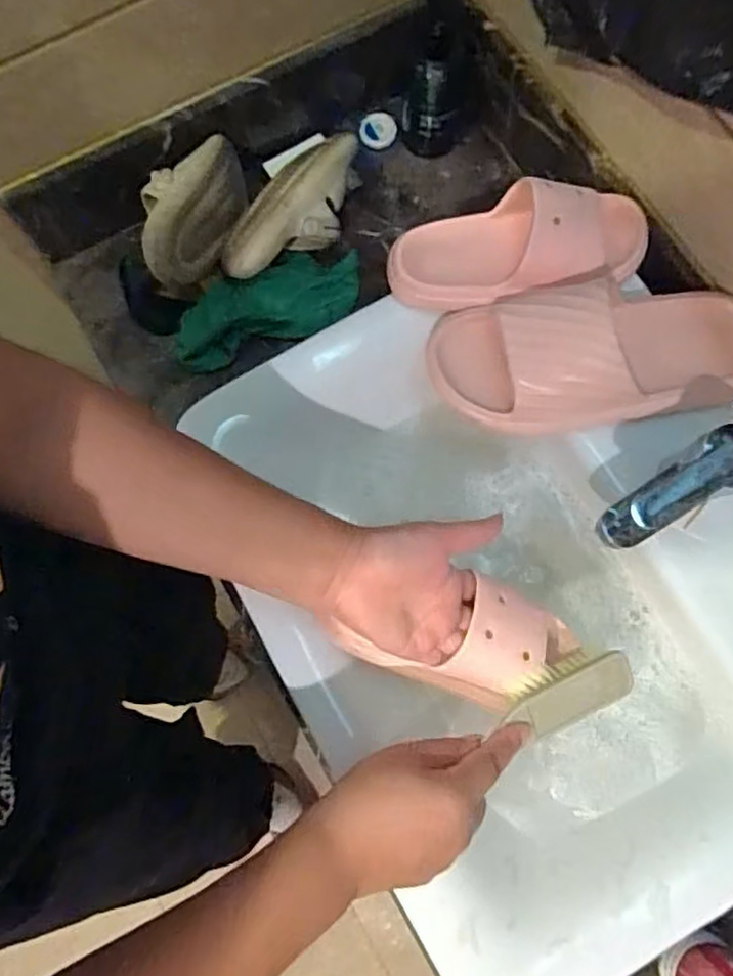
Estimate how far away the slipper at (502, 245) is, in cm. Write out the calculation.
Opposite edges: (386, 266), (647, 222)
Real size parallel to the image plane ≈ 22.2 cm
Size in the image = √((647 - 386)² + (266 - 222)²) = 265 px
Focal length ≈ 650 px
Distance = focal length × real size / size in the image = 650 × 22.2 / 265 = 54.5 cm
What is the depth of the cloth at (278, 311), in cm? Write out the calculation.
Opposite edges: (175, 340), (359, 271)
Real size parallel to the image plane ≈ 20.2 cm
Size in the image = √((359 - 175)² + (340 - 271)²) = 197 px
Distance = focal length × real size / size in the image = 650 × 20.2 / 197 = 66.6 cm
